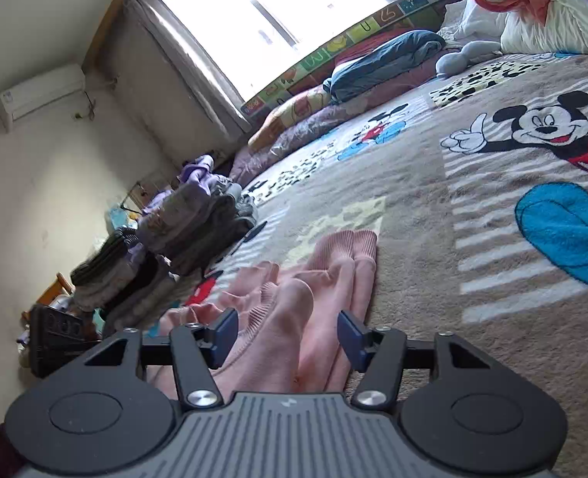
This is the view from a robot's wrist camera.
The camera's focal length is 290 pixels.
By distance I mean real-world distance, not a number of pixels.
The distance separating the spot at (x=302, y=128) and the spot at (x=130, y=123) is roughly 1.9 m.
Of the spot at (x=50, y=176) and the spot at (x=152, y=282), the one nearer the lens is the spot at (x=152, y=282).
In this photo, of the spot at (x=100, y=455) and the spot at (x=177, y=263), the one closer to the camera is the spot at (x=100, y=455).
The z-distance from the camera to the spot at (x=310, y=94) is 1.3 m.
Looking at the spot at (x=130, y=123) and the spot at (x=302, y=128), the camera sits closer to the spot at (x=302, y=128).
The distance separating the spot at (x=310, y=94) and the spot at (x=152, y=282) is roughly 1.1 m.
